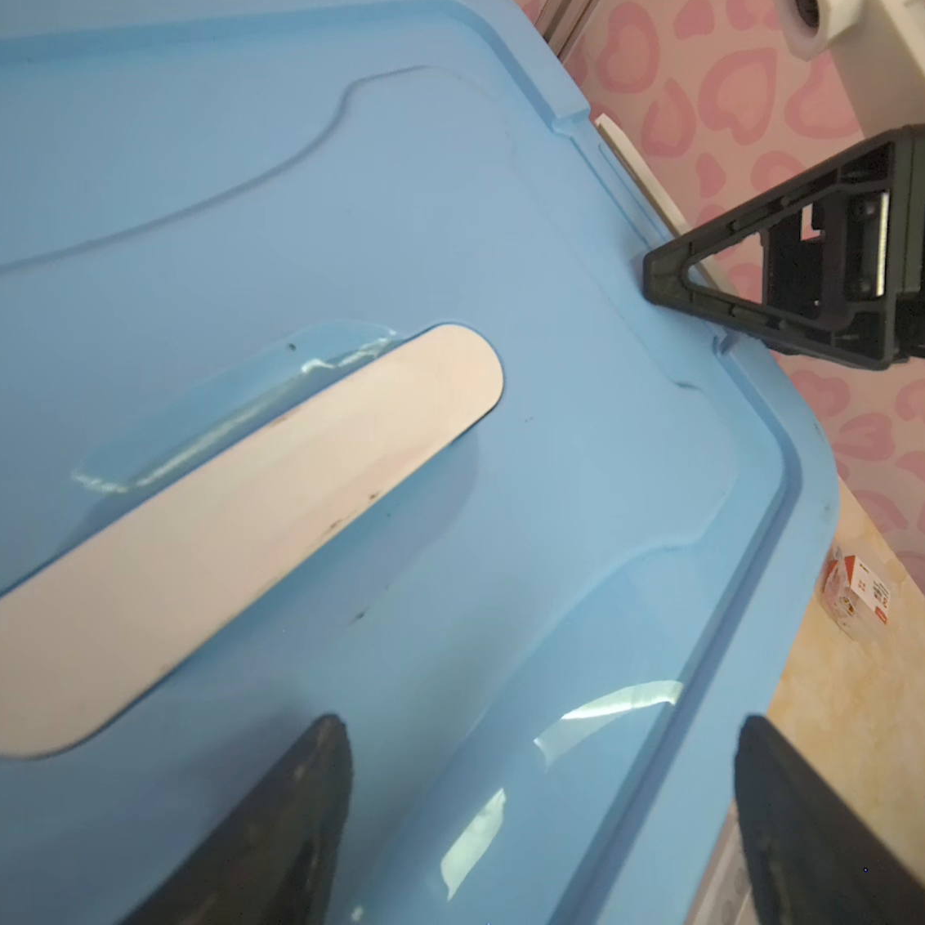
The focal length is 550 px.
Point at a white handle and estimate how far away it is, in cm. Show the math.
Position in the image: (223, 539)
Edge pixels: (181, 477), (261, 597)
Size in pixels = sqrt((261 - 181)**2 + (597 - 477)**2) = 144 px
Physical size ~ 2.5 cm
Depth = focal length * physical size / size in pixels = 550 * 2.5 / 144 = 9.5 cm
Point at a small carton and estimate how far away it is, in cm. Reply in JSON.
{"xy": [856, 591], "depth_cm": 45.4}
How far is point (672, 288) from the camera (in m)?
0.189
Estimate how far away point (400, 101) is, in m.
0.161
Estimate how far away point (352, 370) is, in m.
0.125
